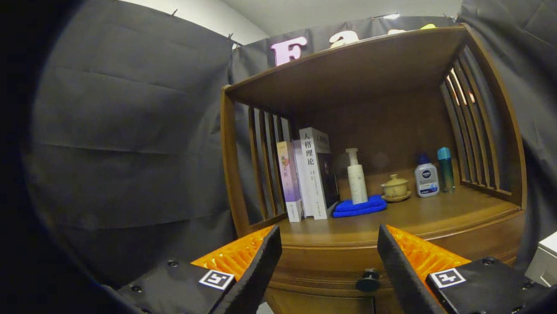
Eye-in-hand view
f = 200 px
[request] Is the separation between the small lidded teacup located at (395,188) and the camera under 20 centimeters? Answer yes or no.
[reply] no
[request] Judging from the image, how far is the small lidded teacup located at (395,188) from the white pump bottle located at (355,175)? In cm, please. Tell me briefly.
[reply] It comes to 11.8 centimeters.
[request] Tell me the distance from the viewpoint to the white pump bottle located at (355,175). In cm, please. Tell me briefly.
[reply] Looks like 52.1 centimeters.
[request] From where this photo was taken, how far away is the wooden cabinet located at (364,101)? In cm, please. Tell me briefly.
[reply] About 60.0 centimeters from the camera.
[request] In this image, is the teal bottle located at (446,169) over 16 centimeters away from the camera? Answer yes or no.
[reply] yes
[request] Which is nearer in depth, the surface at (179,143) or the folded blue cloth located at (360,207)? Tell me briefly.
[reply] The folded blue cloth located at (360,207) is nearer the lens.
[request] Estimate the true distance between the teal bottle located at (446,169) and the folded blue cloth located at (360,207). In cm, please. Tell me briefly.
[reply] Roughly 26.3 centimeters.
